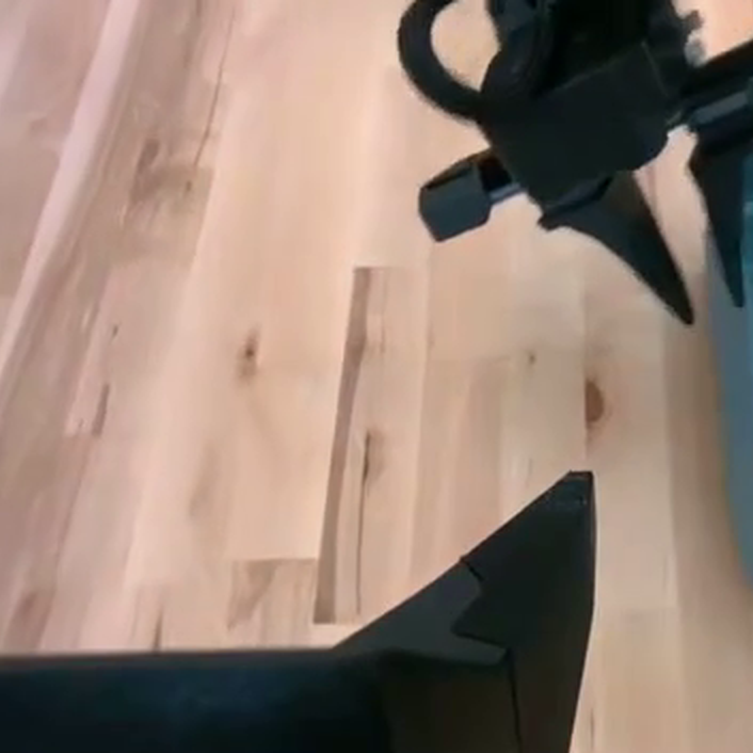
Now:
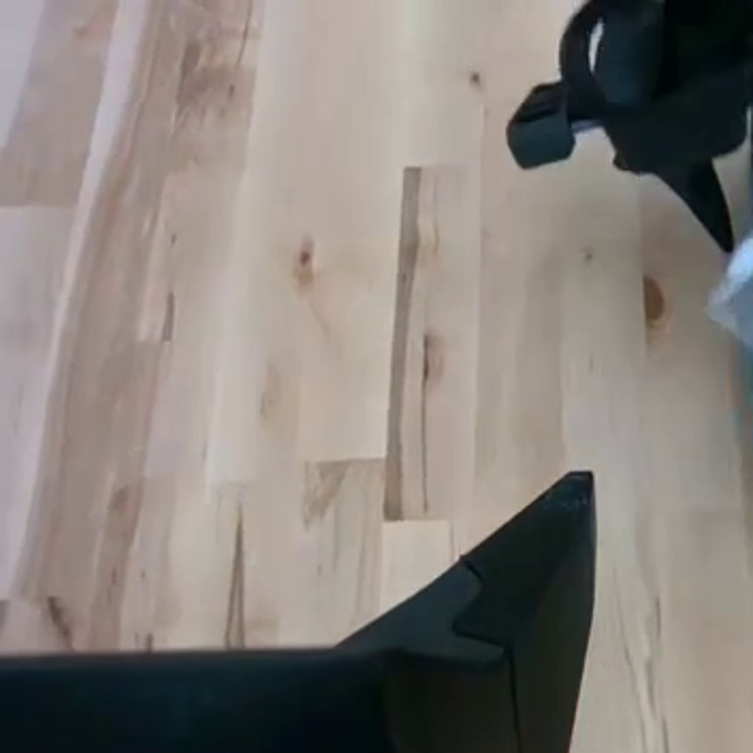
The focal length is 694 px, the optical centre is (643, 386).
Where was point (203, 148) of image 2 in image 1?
[153, 242]
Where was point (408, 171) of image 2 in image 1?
[358, 272]
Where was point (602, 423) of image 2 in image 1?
hidden
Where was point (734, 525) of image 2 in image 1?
[669, 628]
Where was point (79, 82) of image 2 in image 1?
[31, 174]
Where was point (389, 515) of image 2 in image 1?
[319, 616]
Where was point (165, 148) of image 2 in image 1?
[113, 241]
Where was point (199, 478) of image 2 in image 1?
[118, 579]
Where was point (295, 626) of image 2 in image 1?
hidden
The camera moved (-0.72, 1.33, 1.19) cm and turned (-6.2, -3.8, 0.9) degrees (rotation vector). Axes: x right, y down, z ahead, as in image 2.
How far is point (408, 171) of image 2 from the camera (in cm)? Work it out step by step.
Same point in image 1: (358, 272)
Lens distortion: small
With the camera's turn undone = (358, 272) rotated by (6.2, 3.8, -0.9) degrees = (402, 201)
Parallax in y = 201 - 171 = 30 px
Pixels from centre = 201 - 386 = -185 px
Depth = (focal length × move down - pixels from centre × move ahead) / parallax = (694 × 1.33 - (-185) × 1.19) / 30 = (923.02 - (-220.15)) / 30 = 1143.17 / 30 = 38.1 cm
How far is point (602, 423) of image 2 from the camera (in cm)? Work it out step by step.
Same point in image 1: hidden, so can't triangulate
Estimated depth ≈ 34.7 cm
